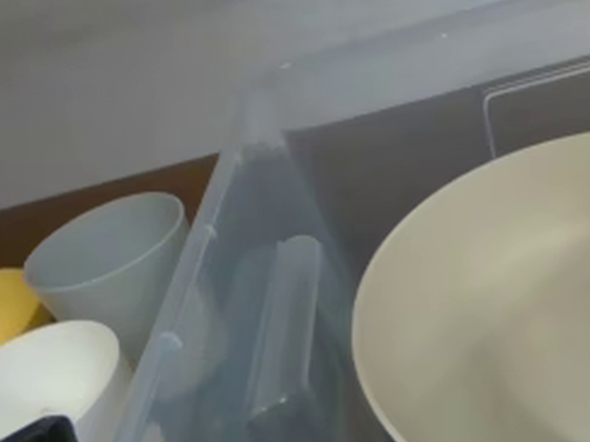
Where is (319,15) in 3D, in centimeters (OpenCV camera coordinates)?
(1.9, -15.5, 59.8)

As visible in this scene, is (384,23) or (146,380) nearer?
(146,380)

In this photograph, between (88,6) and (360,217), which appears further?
(88,6)

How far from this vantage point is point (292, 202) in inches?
13.20

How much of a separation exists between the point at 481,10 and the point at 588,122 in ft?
0.241

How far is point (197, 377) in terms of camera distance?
8.52 inches

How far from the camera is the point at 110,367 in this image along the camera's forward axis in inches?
12.64

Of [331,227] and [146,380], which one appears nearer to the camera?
[146,380]

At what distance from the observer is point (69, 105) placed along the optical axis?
2.195 ft

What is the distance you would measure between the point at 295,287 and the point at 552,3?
6.47 inches

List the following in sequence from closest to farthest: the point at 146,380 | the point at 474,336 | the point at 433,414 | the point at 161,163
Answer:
1. the point at 146,380
2. the point at 433,414
3. the point at 474,336
4. the point at 161,163

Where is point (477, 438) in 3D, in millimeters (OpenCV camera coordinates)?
(62, 74, 265)

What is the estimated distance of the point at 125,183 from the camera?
683 millimetres

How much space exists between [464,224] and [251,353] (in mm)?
113

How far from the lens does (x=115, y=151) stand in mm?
684

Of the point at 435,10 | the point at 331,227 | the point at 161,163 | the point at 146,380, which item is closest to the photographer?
the point at 146,380

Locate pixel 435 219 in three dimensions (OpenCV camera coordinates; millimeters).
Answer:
(56, 0, 313)

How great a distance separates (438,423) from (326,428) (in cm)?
3.9

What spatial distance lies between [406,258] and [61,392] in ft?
0.480

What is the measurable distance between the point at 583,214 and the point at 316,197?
121mm

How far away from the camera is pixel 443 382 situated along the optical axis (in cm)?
28.2

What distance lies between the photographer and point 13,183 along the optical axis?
28.11 inches

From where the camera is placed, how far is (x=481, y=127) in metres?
0.355
